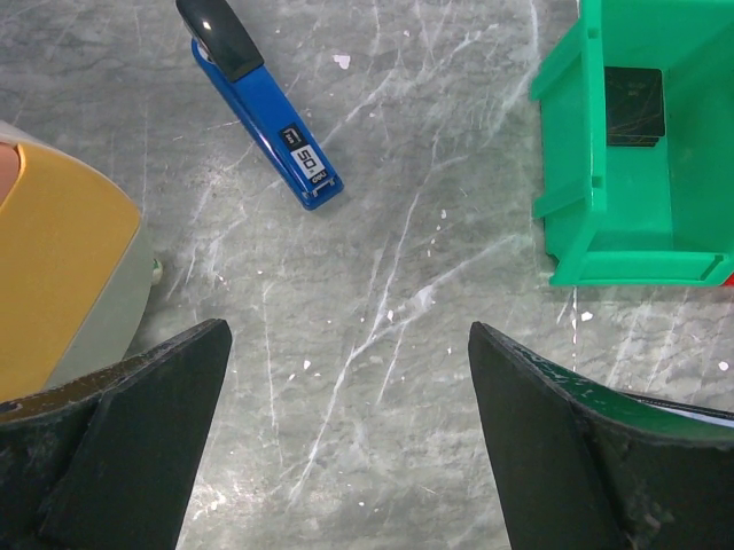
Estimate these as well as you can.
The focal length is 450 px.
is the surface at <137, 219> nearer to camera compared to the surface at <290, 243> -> yes
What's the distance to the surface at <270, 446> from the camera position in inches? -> approximately 12.0 inches
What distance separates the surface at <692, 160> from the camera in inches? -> approximately 12.5 inches
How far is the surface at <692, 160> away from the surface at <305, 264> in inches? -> approximately 11.3 inches
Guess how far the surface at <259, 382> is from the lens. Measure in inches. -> approximately 12.1 inches
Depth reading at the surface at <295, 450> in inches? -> approximately 12.0 inches
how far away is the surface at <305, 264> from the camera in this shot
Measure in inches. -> approximately 12.5 inches
